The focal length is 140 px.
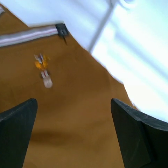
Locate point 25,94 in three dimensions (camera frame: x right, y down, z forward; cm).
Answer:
(-11.6, 2.1, 26.7)

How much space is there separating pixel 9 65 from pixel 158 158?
0.903ft

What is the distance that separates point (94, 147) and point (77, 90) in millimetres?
131

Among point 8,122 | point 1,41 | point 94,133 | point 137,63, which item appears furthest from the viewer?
point 137,63

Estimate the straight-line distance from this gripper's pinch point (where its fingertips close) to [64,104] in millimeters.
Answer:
143

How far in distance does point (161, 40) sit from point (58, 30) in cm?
26.5

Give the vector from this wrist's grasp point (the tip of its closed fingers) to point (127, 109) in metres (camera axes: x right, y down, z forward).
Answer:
(0.045, 0.001, -0.044)

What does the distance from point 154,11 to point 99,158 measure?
382mm

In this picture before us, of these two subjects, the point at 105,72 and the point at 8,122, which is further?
the point at 105,72

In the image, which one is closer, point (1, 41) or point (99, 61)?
point (1, 41)

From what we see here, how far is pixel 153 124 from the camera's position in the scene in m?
0.078

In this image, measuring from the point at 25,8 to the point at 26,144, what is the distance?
10.90 inches

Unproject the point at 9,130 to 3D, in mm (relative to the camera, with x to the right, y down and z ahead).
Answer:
(-50, 31, 89)

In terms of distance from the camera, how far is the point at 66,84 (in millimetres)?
291

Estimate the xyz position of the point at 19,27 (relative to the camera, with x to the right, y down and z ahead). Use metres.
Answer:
(-0.131, -0.114, 0.272)

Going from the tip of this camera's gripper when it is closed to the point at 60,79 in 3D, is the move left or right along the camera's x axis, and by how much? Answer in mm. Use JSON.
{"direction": "left", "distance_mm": 37}

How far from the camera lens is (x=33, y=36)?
0.276m

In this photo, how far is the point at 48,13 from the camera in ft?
0.960

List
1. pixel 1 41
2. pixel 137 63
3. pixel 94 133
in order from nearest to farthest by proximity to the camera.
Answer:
pixel 1 41
pixel 94 133
pixel 137 63

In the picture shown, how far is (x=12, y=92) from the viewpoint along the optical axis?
25.9cm

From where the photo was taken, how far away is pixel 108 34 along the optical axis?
31.4 centimetres

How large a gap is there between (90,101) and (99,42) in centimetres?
13.5

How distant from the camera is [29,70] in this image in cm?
27.0

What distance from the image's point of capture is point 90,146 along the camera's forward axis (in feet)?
0.977

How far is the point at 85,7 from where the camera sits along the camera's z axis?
31.1 cm

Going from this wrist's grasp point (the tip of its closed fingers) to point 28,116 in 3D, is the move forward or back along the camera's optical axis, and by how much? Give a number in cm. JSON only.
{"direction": "back", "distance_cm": 2.6}

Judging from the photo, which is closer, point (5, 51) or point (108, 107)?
point (5, 51)
